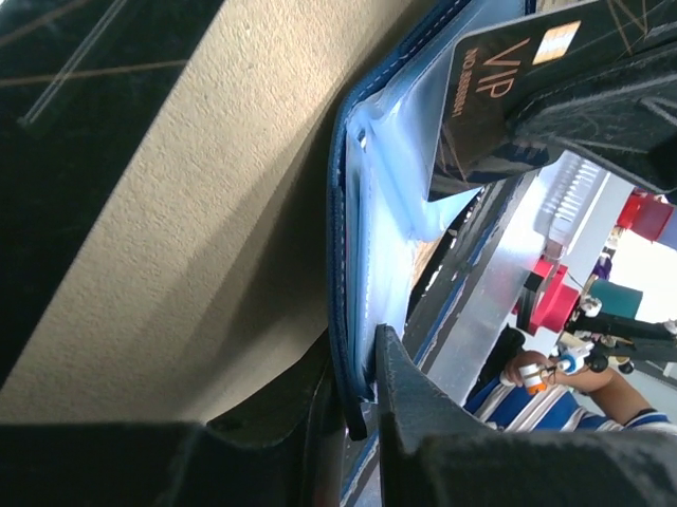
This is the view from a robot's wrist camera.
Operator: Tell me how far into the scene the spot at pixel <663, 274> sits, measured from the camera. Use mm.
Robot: 2409
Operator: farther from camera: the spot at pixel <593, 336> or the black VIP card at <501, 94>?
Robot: spot at pixel <593, 336>
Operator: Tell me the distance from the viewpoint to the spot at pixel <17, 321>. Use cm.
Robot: 7.7
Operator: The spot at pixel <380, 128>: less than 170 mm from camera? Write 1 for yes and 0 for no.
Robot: 1
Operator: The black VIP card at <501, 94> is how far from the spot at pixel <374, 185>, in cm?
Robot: 4.1
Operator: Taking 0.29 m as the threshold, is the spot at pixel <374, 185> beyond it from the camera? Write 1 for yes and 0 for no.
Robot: 0
